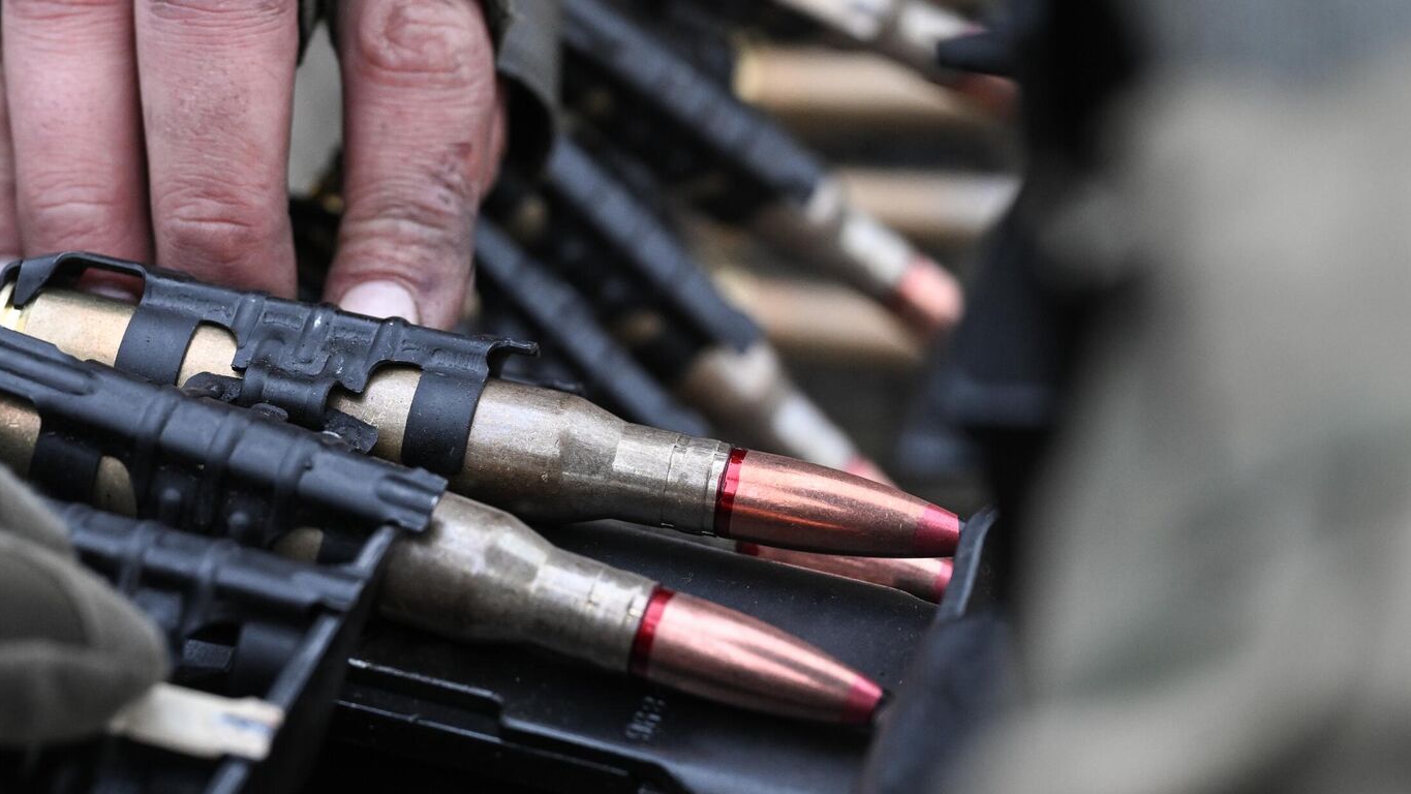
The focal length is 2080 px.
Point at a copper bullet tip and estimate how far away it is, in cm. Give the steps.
Pixel: (745, 662)
Edge pixels: (638, 628), (875, 705)
Span in the image = sqrt((875 - 638)^2 + (705 - 628)^2) = 249 px
Actual span: about 3.3 cm
Distance = focal length * actual span / span in the image = 2080 * 3.3 / 249 = 27.6 cm
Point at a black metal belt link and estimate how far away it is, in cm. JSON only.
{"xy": [148, 429], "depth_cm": 29.2}
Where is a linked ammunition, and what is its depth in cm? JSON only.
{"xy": [320, 477], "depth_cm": 28.5}
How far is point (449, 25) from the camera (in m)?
0.41
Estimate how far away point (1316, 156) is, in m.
0.20
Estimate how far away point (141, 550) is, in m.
0.27
